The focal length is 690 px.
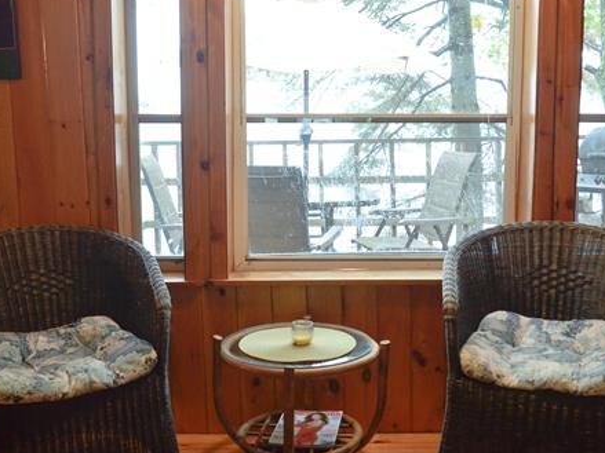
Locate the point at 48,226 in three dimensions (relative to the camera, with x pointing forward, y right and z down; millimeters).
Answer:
(2440, -893, 0)

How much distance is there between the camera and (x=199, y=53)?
2499 millimetres

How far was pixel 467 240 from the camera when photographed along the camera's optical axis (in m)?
2.36

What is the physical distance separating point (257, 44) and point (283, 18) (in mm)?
143

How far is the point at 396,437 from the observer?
2646 mm

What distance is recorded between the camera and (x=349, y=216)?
2809mm

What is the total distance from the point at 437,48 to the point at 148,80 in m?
1.15

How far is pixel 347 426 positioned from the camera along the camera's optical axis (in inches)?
97.4

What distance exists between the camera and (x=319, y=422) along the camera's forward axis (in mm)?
2394

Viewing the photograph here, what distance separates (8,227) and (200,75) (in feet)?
3.06

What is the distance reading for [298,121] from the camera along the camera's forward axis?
2749 millimetres

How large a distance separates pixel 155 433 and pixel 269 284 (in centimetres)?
71

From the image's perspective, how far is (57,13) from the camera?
2500 millimetres

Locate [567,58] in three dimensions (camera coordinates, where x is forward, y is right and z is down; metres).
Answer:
(2.48, 0.96, -0.61)

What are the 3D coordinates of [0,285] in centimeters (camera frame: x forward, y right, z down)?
(233, -101, 20)

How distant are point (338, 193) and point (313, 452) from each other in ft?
3.40

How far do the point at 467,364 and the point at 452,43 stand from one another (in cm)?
133

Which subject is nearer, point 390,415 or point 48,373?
point 48,373

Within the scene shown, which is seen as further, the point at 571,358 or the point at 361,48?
the point at 361,48

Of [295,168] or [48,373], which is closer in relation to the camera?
[48,373]

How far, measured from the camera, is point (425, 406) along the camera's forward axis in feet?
8.71
